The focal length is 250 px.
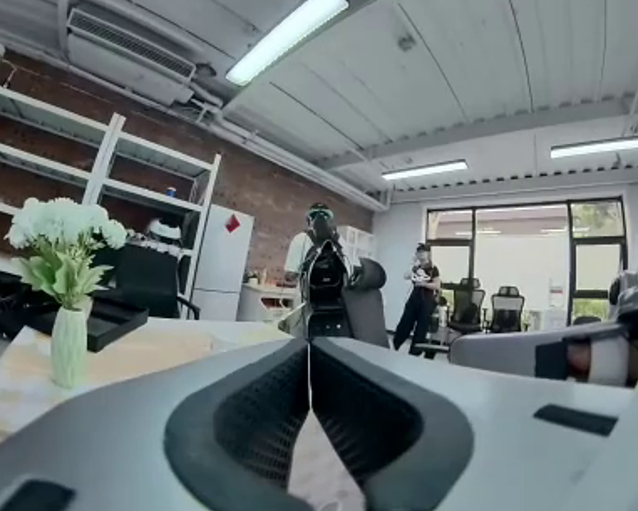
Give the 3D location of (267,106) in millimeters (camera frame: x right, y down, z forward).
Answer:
(-604, -1737, 2595)

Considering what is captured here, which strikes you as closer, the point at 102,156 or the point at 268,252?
the point at 102,156

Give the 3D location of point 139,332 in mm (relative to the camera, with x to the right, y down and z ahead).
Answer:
(-480, 225, 597)

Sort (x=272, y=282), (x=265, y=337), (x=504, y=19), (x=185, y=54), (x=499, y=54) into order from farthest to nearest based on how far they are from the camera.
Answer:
(x=272, y=282) → (x=185, y=54) → (x=499, y=54) → (x=504, y=19) → (x=265, y=337)

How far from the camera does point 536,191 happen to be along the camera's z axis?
3291 mm

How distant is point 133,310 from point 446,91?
109.31 inches

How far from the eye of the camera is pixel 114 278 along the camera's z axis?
1404mm

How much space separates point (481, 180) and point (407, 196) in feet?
4.491

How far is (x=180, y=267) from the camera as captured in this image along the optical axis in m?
2.334

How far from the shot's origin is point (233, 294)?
2.466 meters

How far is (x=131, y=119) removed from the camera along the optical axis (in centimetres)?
200.7

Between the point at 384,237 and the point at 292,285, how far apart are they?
2216 millimetres

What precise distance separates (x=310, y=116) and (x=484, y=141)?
2.031 meters

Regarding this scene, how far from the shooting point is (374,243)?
4818mm

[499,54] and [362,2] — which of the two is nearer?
[362,2]

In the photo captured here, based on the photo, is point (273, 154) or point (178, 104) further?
point (273, 154)

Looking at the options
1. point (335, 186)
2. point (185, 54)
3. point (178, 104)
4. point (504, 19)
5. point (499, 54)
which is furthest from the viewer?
point (335, 186)

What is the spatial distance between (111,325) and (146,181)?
7.479 ft

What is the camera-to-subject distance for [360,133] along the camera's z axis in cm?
294.5

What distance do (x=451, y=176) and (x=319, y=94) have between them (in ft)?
8.676

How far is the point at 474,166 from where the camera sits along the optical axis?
3275 millimetres

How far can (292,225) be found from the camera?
369.5 cm

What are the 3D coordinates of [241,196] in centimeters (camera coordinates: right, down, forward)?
(-98.0, -73.3, 305.4)
